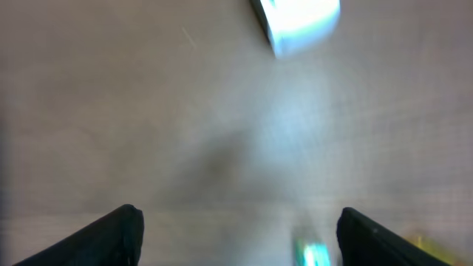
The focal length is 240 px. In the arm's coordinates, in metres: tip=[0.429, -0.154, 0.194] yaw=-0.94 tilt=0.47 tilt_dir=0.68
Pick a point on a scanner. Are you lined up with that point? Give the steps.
Scanner: pixel (297, 21)
Spot straight below the gripper: (239, 161)
Gap right in the picture ~ 0.064 m
Gap up in the picture ~ 0.164 m
Picture right, in the arm's axes = (cos(yaw), sin(yaw)) = (cos(-0.94), sin(-0.94)) = (0.590, -0.808)
Picture up, in the arm's axes = (-sin(yaw), cos(yaw)) = (0.808, 0.590)
Move = gap right * picture right + gap up * picture up = 0.064 * (0.590, -0.808) + 0.164 * (0.808, 0.590) = (0.170, 0.045) m
Goal = tip + move = (0.429, -0.154) + (0.170, 0.045) = (0.599, -0.109) m
Length of the move = sqrt(0.170**2 + 0.045**2) = 0.176 m
Lined up (within 0.02 m)? 0.176 >= 0.02, so no
